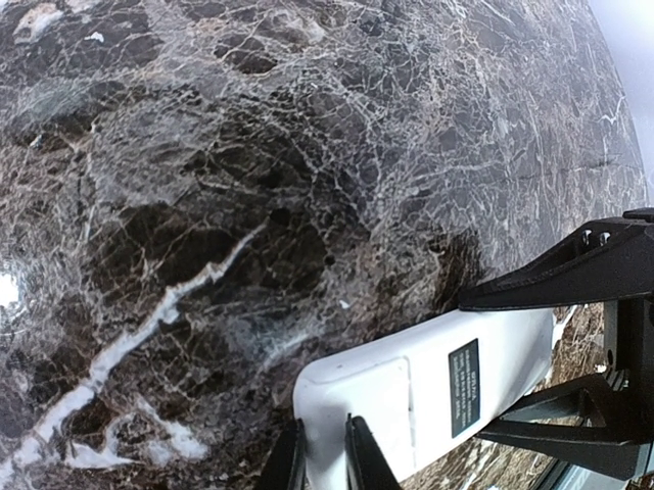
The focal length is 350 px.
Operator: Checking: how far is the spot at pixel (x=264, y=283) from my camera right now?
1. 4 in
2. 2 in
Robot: 1.
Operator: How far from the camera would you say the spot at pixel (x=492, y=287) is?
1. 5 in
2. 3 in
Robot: 1.
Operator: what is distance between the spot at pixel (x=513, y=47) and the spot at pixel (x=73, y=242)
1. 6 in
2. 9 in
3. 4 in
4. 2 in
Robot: 2.
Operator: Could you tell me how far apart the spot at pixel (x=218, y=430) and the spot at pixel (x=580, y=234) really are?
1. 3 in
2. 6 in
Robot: 2.
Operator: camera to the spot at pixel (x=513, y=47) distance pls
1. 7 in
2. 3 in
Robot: 1.
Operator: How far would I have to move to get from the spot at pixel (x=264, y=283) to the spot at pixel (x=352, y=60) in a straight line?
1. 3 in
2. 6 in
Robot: 1.
